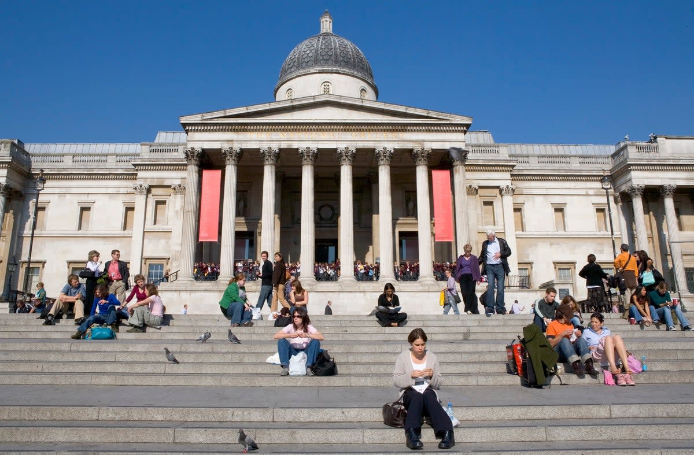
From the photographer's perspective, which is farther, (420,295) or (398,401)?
(420,295)

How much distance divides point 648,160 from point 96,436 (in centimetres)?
3656

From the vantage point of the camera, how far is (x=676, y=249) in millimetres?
32688

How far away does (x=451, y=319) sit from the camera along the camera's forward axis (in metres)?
15.3

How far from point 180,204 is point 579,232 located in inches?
1085

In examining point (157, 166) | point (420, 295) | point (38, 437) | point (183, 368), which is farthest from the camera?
point (157, 166)

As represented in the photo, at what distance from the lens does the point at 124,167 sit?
3538 cm

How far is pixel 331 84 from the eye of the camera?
1351 inches

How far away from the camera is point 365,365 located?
32.2 ft

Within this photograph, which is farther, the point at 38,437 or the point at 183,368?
the point at 183,368

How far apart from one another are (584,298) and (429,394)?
31.2 meters

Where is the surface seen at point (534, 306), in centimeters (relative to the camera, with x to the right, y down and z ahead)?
(413, 174, 1110)

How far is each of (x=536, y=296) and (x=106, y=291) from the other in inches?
835

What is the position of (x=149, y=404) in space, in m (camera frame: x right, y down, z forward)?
(-2.81, 2.52, 7.18)

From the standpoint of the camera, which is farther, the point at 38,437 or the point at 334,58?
the point at 334,58

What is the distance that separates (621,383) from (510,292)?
59.3ft

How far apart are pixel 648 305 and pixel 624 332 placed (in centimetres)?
138

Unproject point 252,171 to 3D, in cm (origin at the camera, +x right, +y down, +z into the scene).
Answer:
(-603, -354, 3216)

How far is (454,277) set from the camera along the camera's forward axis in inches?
647

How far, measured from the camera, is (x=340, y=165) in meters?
28.1

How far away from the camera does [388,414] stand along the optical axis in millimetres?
6477

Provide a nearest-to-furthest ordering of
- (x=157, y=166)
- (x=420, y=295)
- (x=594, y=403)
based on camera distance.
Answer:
(x=594, y=403) → (x=420, y=295) → (x=157, y=166)

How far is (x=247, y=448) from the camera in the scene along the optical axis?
19.0ft
